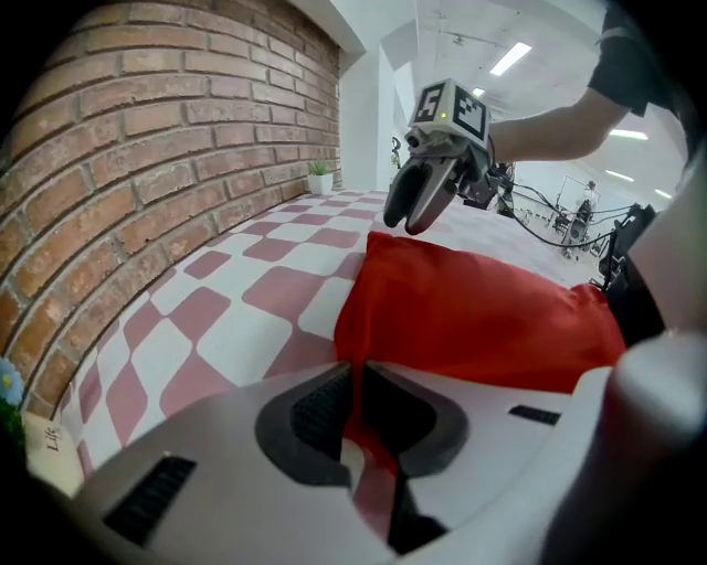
(1) Tell me the distance from the viewpoint to the surface at x=343, y=306. Round it.
Solution: 0.16 meters
(2) What's the camera depth reading for the surface at x=334, y=184? Round it.
Solution: 0.77 meters
(3) The surface at x=204, y=328 to the surface at x=411, y=340, how far? Round it.
Solution: 0.20 meters
(4) What distance separates the surface at x=343, y=306 from the surface at x=375, y=174? Round it.
Solution: 0.83 meters
(5) depth of the surface at x=296, y=151
Round it.
Solution: 0.46 meters
(6) As seen in the photo, which lies farther from the camera: the surface at x=204, y=328 or the surface at x=375, y=174?
Solution: the surface at x=375, y=174
